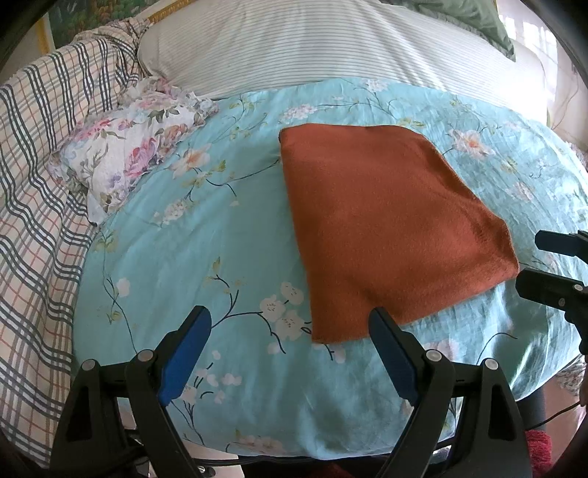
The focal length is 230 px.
The distance of the turquoise floral duvet seen at [191, 257] from the floral pillow seen at [128, 146] is about 0.342 meters.
The distance of the spot at [163, 75] from the spot at [233, 308] is about 0.698 meters.
The distance of the spot at [241, 395] from the spot at [205, 432] is about 0.055 meters.
The distance of the spot at [415, 359] from the spot at [132, 258] is about 0.344 meters.
The scene depth at the turquoise floral duvet seen at [191, 257] is 0.257 meters.
